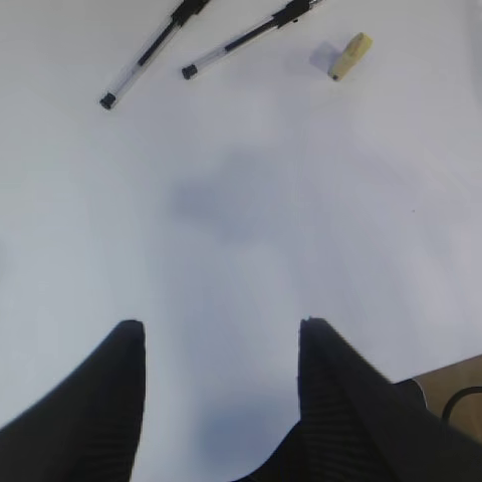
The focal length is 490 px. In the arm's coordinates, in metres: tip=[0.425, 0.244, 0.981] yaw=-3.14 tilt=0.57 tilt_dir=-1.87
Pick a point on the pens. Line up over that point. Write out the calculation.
Pens: at (242, 41)
Spot straight below the gripper: (159, 327)
Gap right in the image ≈ 0.055 m
Gap up in the image ≈ 0.209 m
Image right, in the arm's axes = (cos(yaw), sin(yaw)) = (cos(-3.14), sin(-3.14)) = (-1.000, -0.002)
Image up, in the arm's axes = (-sin(yaw), cos(yaw)) = (0.002, -1.000)
Move = gap right × image right + gap up × image up = 0.055 × (-1.000, -0.002) + 0.209 × (0.002, -1.000) = (-0.055, -0.209) m
Goal = tip + move = (0.425, 0.244) + (-0.055, -0.209) = (0.370, 0.035) m
Length of the move = √((-0.055)² + (-0.209)²) = 0.216 m
Lined up before the move (within 0.02 m)? 0.216 ≥ 0.02, so no
